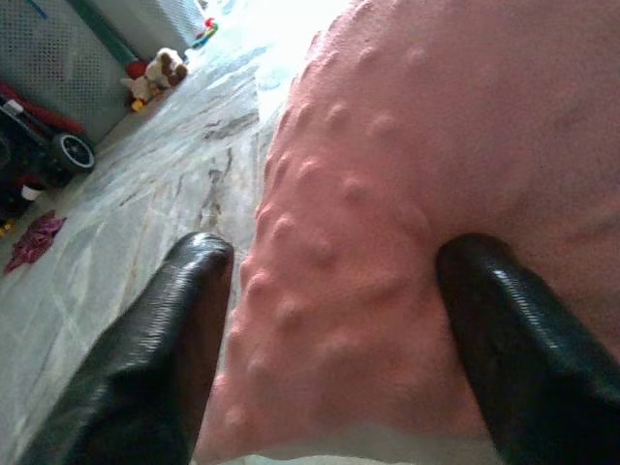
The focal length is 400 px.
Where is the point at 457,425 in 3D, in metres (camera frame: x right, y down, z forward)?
(0.030, 0.040, 0.082)

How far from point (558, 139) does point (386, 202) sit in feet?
0.133

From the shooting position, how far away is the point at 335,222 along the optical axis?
0.102 m

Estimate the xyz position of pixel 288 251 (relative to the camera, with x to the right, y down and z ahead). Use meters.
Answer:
(-0.007, 0.005, 0.107)

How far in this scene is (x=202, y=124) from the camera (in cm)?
109.7

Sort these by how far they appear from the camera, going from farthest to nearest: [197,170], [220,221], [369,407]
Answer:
[197,170] > [220,221] > [369,407]

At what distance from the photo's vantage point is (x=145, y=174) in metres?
1.089

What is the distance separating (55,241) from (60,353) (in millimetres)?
438

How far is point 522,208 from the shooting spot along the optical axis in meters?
0.091

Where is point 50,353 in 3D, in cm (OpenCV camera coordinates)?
(-56.0, 25.7, 83.9)

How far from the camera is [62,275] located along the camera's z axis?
0.990 meters

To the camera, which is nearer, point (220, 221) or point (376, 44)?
point (376, 44)

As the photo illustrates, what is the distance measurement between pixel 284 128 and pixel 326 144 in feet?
0.105

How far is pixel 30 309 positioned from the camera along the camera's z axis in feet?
3.191

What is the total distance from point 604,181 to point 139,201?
1.066 m

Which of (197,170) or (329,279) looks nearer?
(329,279)

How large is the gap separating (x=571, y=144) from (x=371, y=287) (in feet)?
0.177

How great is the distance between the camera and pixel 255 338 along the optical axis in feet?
0.341

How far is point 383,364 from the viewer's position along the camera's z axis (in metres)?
0.085

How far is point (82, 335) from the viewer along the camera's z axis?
818mm

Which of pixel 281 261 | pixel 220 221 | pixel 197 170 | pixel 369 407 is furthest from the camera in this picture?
pixel 197 170

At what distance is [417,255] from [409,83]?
0.147ft

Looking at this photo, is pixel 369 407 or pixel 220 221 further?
pixel 220 221
